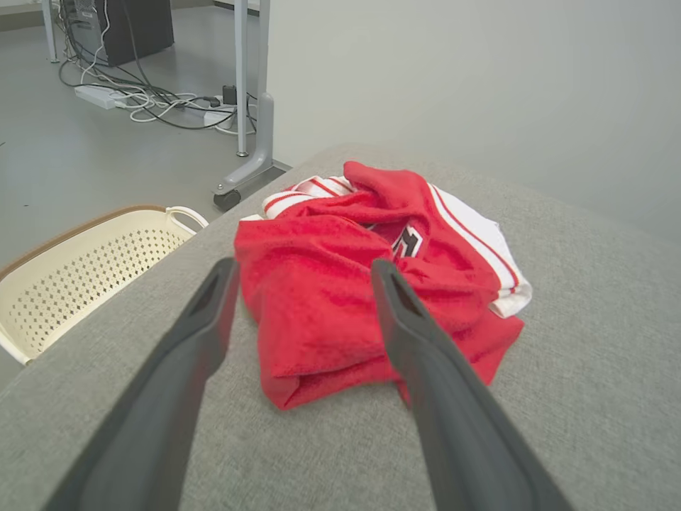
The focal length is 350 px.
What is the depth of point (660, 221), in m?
0.55
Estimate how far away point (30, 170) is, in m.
0.96
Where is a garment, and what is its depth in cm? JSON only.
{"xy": [323, 299], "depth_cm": 16.1}
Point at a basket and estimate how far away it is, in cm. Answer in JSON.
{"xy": [76, 277], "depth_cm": 59.2}
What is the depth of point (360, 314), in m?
0.16
